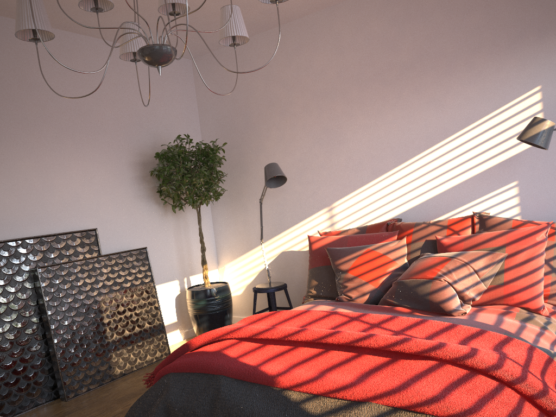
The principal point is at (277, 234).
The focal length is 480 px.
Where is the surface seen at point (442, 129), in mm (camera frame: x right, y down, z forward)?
(1293, -828, 3774)

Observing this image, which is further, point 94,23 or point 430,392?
point 94,23

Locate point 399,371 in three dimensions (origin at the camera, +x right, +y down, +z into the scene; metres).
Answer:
(0.50, 0.56, 1.98)

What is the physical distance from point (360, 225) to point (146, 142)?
7.20 feet

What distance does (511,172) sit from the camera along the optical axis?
353cm

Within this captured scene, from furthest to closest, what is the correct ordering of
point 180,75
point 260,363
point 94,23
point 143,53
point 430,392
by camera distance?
point 180,75 → point 94,23 → point 260,363 → point 143,53 → point 430,392

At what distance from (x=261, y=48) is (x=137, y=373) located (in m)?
3.20

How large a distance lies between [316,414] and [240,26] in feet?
6.24

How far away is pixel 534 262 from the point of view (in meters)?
2.91

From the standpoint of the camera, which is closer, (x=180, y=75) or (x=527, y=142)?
(x=527, y=142)

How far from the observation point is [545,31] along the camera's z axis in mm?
3296

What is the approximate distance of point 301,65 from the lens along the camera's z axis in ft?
14.5

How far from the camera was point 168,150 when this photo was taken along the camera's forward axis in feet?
14.5

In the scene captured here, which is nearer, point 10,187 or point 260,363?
point 260,363

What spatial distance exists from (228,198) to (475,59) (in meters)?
2.70

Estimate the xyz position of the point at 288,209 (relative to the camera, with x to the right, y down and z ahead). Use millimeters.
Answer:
(104, -252, 4719)

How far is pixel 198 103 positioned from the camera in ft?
17.1

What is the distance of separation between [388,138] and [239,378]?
2.54m

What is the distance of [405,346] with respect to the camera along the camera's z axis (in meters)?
2.04

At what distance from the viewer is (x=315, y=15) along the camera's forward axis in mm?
4286

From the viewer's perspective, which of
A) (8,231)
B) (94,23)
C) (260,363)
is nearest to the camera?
(260,363)

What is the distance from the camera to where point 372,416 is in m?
1.87

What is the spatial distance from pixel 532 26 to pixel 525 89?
0.43 meters
